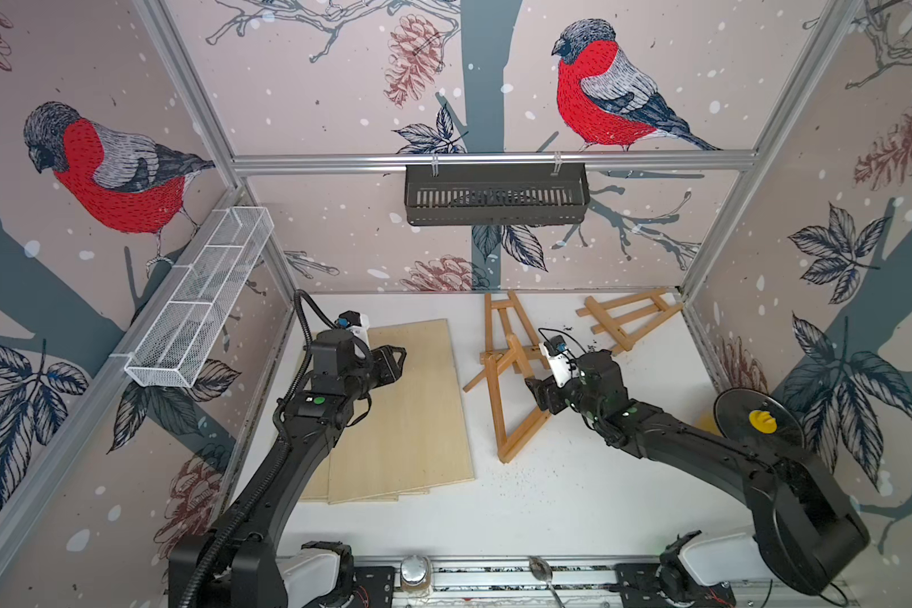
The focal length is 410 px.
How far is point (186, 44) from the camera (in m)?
0.78
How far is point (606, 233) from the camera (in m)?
1.13
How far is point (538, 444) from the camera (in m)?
0.93
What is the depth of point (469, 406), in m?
0.98
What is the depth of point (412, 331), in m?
1.12
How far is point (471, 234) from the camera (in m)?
1.13
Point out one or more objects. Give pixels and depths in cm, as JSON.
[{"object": "white wire mesh basket", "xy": [174, 346], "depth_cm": 72.0}, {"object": "black hanging basket", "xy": [457, 195], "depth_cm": 107.7}]
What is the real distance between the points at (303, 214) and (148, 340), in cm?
51.9
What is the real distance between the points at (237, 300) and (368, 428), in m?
0.39
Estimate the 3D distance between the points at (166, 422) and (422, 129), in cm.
78.8
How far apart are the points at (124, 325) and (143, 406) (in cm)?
14.6
